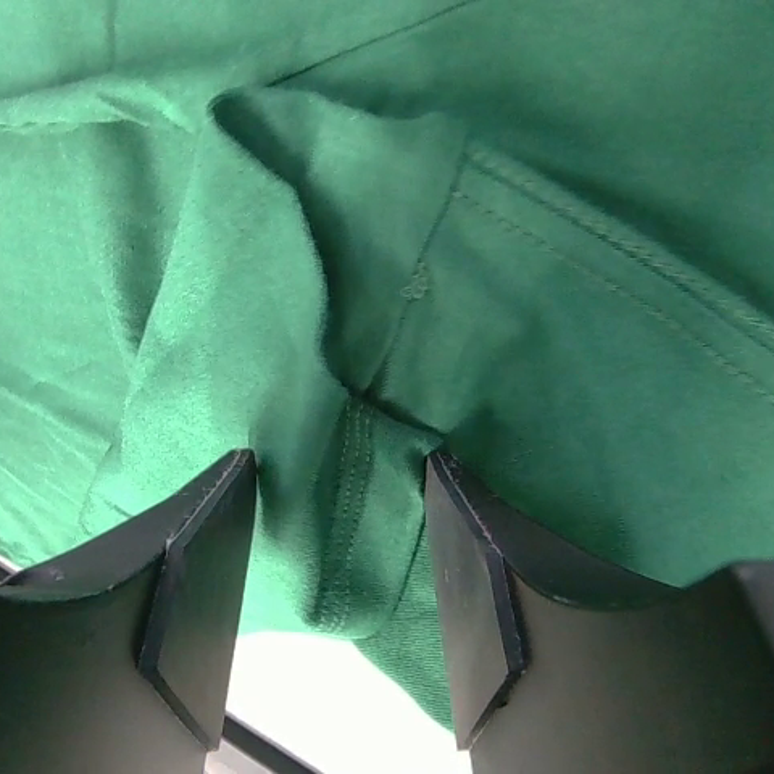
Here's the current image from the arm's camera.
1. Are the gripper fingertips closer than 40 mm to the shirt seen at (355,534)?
Yep.
